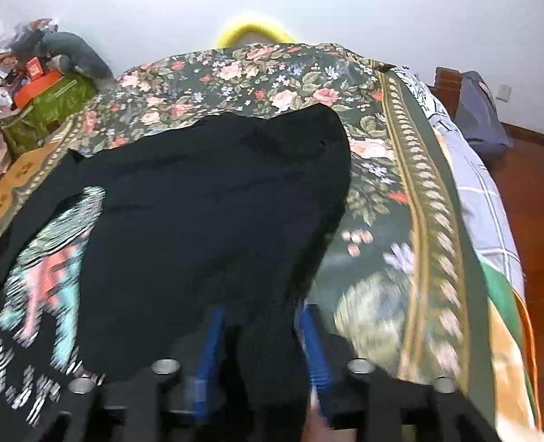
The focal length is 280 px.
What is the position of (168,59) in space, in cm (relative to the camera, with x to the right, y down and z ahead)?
(-23.1, -37.5, 54.1)

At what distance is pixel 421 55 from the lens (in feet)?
3.308

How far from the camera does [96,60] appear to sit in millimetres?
1151

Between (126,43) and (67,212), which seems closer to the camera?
(67,212)

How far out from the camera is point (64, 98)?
1.126 meters

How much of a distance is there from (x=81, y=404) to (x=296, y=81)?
1.611 feet

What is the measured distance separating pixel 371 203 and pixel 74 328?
21.1 cm

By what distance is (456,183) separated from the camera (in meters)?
0.276

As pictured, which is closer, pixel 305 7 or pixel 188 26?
pixel 305 7

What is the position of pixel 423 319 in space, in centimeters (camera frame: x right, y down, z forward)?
(7.8, 4.8, 12.3)

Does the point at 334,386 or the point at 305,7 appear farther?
the point at 305,7

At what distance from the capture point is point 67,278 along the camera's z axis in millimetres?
152

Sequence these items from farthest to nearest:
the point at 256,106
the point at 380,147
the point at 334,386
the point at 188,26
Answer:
the point at 188,26
the point at 256,106
the point at 380,147
the point at 334,386

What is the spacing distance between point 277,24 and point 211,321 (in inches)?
52.36

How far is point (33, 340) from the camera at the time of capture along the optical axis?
0.134 meters

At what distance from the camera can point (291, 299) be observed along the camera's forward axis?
0.133m

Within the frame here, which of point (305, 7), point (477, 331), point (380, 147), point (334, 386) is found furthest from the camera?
point (305, 7)

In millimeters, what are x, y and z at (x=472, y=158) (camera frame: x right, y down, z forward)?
(275, -91, 310)

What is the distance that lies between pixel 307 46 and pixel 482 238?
46.2 centimetres

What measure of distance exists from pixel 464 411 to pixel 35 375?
23.2cm

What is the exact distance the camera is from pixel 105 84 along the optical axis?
4.418 ft

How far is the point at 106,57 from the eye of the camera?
3.950 ft

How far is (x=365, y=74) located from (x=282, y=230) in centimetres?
37.2
